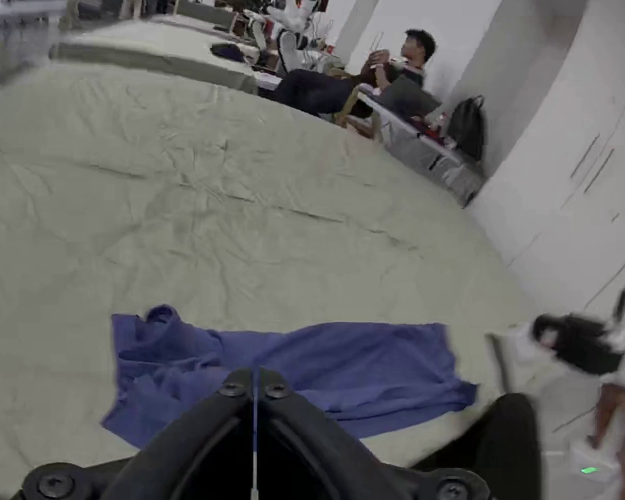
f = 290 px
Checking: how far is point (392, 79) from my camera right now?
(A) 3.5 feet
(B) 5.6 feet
(B)

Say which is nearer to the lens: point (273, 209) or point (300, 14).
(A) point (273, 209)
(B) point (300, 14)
(A)

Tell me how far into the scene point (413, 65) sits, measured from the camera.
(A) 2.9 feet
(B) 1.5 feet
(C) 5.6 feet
(C)

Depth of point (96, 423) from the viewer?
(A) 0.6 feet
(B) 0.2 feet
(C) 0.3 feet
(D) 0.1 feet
(A)

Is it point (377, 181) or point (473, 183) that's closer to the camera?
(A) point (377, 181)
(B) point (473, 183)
(A)

